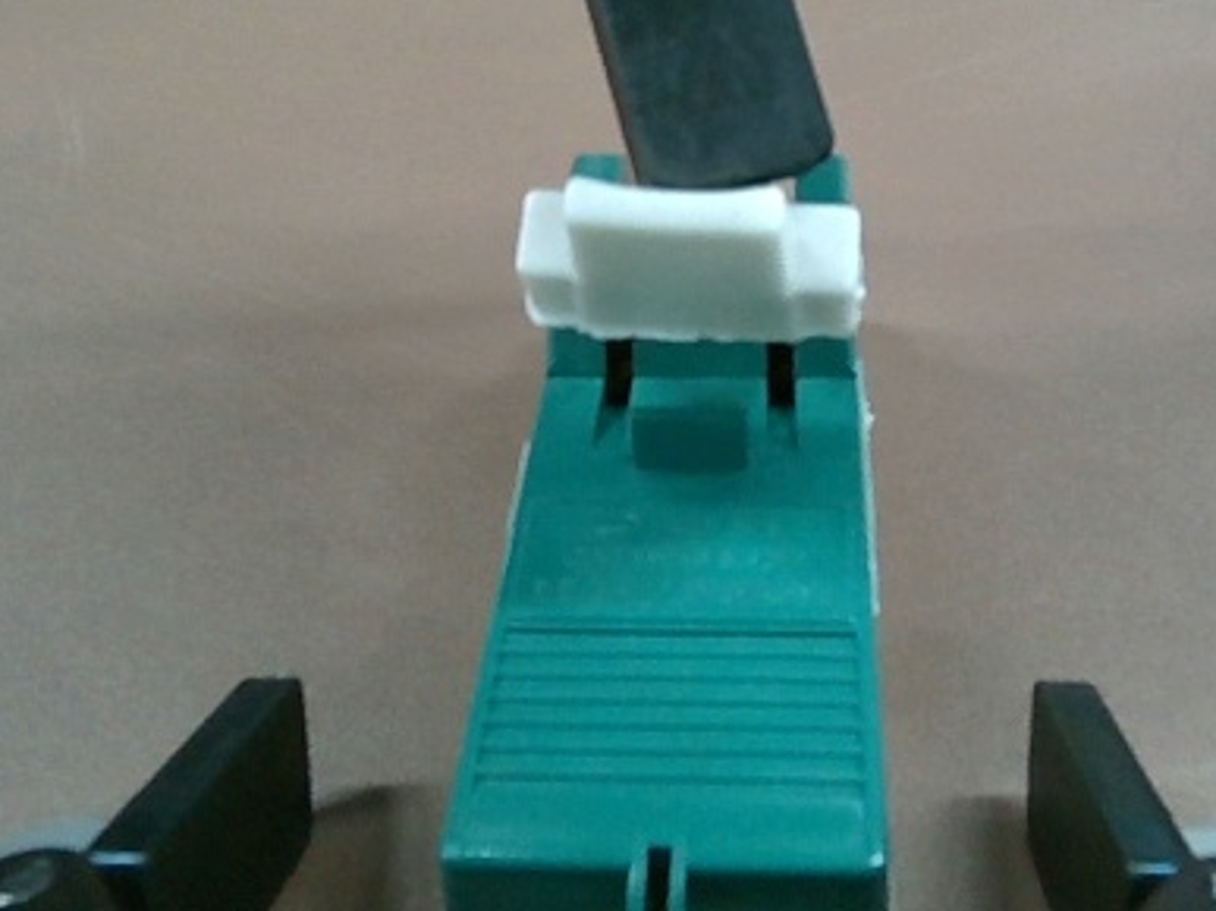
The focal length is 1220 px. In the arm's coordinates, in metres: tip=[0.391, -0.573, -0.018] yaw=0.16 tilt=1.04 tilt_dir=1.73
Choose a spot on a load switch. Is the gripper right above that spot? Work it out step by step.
Load switch: at (667, 752)
Spot straight below the gripper: (665, 753)
Error right in the image ≈ 0.004 m
Error up in the image ≈ -0.025 m
Image right, in the arm's axes = (cos(yaw), sin(yaw)) = (cos(0.16), sin(0.16)) = (0.987, 0.159)
Image up, in the arm's axes = (-sin(yaw), cos(yaw)) = (-0.159, 0.987)
Move = error right · image right + error up · image up = 0.004 · (0.987, 0.159) + (-0.025) · (-0.159, 0.987) = (0.008, -0.024) m
New position = tip + move = (0.391, -0.573) + (0.008, -0.024) = (0.399, -0.597) m
Length of the move = √(0.008² + (-0.024)²) = 0.025 m
Lined up (within 0.02 m)? 0.025 ≥ 0.02, so no
